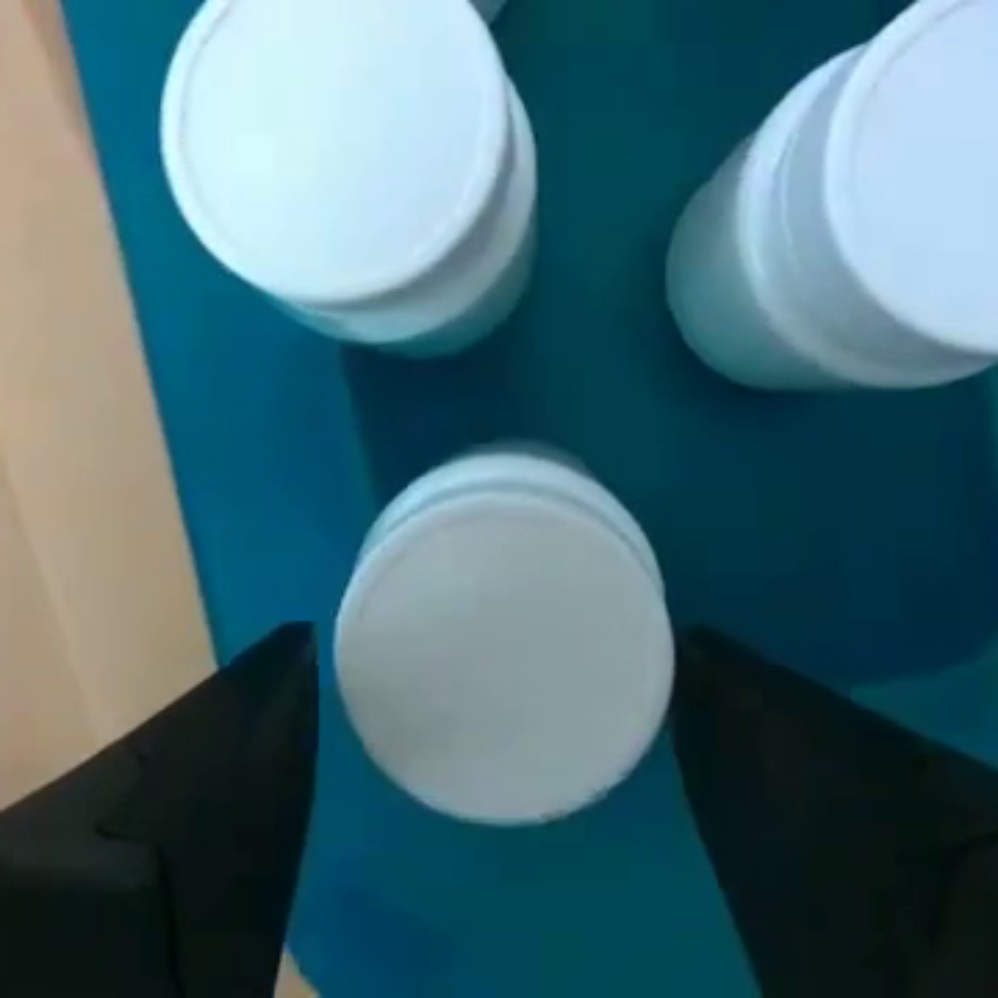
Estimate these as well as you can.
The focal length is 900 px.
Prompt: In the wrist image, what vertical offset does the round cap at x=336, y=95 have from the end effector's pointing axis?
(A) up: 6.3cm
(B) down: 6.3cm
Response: (A)

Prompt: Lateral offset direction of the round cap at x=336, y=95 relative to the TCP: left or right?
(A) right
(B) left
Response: (B)

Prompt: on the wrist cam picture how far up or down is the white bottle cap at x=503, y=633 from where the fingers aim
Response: Up: 1.2cm.

